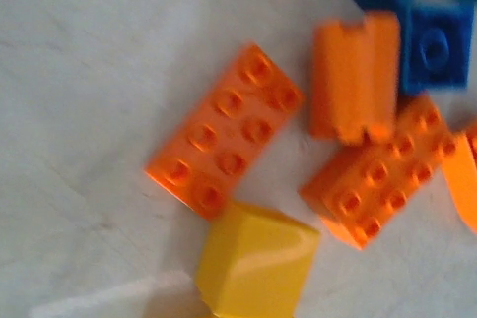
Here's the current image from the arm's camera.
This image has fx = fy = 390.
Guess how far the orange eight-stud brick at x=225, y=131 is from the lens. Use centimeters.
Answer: 14.5 centimeters
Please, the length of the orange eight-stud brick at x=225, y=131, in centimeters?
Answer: 6.3 centimeters
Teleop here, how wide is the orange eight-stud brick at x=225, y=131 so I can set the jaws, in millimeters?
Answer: 30 millimeters
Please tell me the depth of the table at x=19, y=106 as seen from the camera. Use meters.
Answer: 0.135 meters
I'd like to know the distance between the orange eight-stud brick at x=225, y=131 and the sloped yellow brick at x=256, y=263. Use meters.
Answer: 0.050 meters
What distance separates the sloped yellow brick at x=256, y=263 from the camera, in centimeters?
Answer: 13.6 centimeters
